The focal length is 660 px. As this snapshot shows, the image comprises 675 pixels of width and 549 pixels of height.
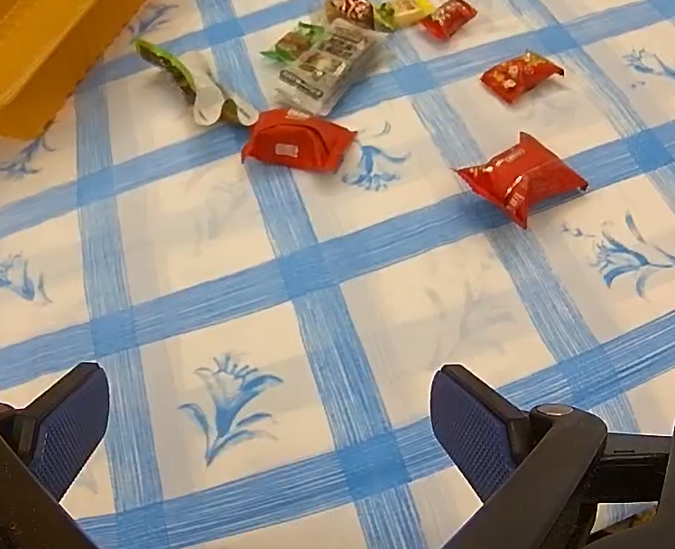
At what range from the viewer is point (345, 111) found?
1.417 feet

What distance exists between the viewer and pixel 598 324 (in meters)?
0.328

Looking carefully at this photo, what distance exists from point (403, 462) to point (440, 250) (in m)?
0.119

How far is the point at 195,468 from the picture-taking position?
1.042 feet

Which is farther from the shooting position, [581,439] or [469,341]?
[469,341]

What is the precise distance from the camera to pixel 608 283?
1.116 ft

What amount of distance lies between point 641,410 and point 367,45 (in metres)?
0.290

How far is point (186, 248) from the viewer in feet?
1.280

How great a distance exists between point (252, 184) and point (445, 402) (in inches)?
11.86

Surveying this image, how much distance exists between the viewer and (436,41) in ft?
1.510

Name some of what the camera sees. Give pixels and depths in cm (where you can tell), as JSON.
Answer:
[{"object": "green wrapper", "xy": [182, 73], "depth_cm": 43.8}, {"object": "red pack", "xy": [297, 138], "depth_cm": 39.8}, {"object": "clear pack", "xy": [324, 60]}, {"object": "empty orange tray", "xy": [29, 23], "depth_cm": 56.1}, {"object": "small red candy", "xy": [521, 75], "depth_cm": 40.8}]

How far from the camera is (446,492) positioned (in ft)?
0.970

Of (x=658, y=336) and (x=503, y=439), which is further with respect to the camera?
(x=658, y=336)

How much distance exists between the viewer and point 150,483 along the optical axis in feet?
1.034

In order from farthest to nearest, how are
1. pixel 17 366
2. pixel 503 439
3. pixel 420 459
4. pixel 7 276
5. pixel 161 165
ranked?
pixel 161 165, pixel 7 276, pixel 17 366, pixel 420 459, pixel 503 439

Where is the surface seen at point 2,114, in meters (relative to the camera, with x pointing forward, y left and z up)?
(0.422, 0.234, 0.110)

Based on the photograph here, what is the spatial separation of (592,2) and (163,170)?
34.5cm

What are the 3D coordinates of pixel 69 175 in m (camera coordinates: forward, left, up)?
(0.438, 0.185, 0.067)
